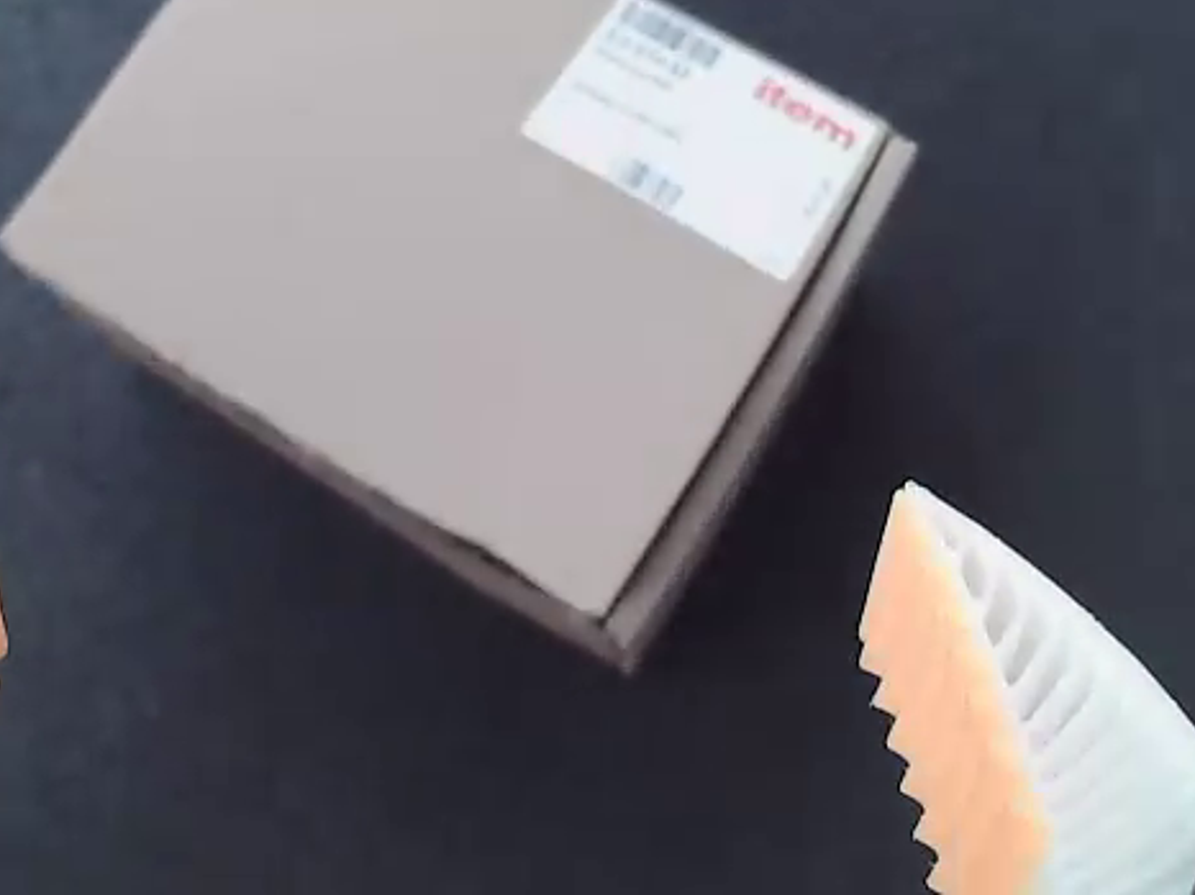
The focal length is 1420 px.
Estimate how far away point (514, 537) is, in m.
0.282
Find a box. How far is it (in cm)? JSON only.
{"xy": [485, 229], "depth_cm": 30.3}
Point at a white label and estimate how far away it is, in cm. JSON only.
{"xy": [680, 114], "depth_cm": 30.5}
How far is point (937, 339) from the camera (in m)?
0.372
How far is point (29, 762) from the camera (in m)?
0.375
